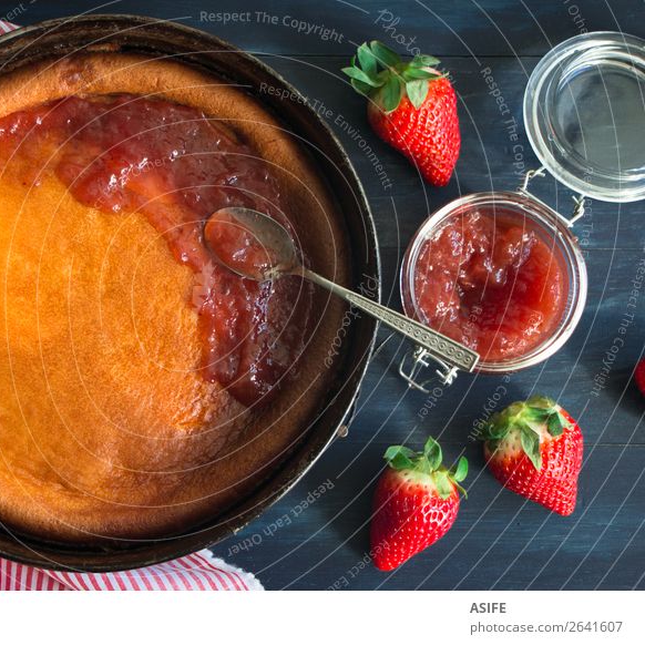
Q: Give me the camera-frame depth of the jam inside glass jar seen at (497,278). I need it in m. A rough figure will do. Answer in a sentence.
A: Measured from the camera, the jam inside glass jar seen at (497,278) is 0.56 m away.
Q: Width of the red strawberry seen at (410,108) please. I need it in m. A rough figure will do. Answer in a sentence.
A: Width-wise, the red strawberry seen at (410,108) comes in at 0.04 m.
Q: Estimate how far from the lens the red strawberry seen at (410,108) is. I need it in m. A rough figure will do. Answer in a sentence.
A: The camera is separated from the red strawberry seen at (410,108) by 0.55 m.
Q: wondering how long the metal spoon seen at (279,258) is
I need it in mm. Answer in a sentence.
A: The longest side of the metal spoon seen at (279,258) is approximately 130 mm.
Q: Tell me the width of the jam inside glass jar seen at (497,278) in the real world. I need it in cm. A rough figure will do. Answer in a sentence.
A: The jam inside glass jar seen at (497,278) is approximately 8 cm in width.
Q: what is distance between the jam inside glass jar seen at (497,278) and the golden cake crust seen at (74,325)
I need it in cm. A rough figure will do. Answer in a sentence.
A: The direct distance between the jam inside glass jar seen at (497,278) and the golden cake crust seen at (74,325) works out to 20 cm.
